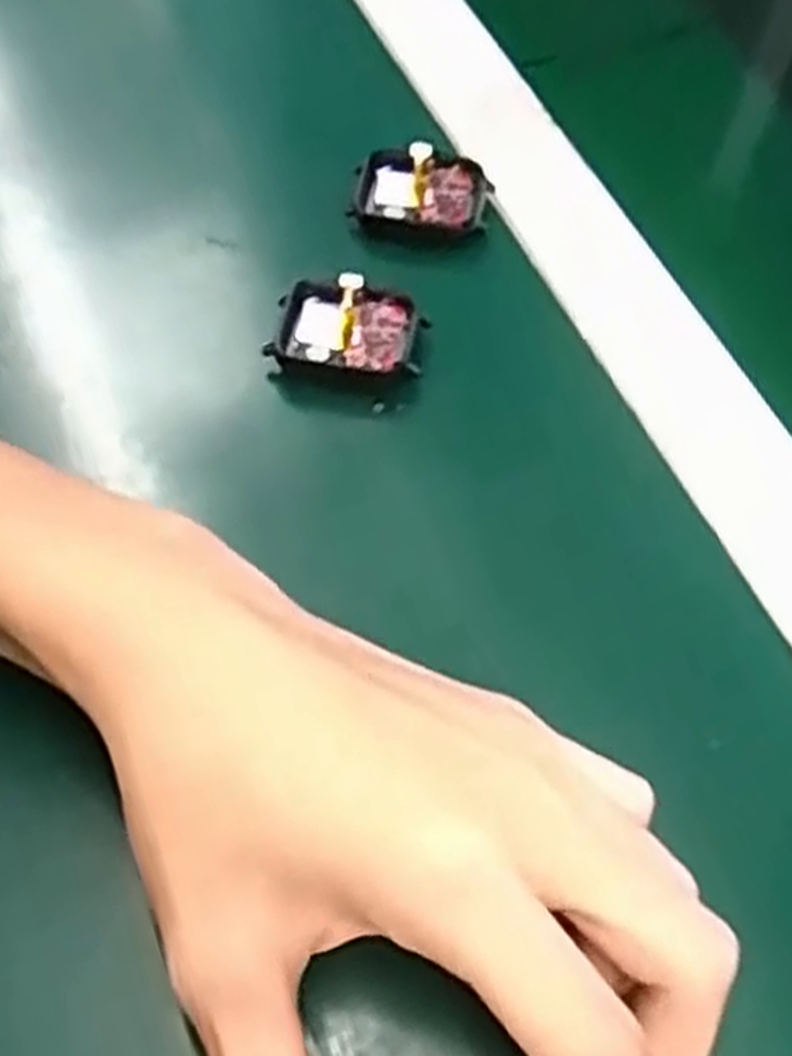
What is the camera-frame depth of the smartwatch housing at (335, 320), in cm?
35.7
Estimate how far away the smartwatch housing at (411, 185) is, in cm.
39.0
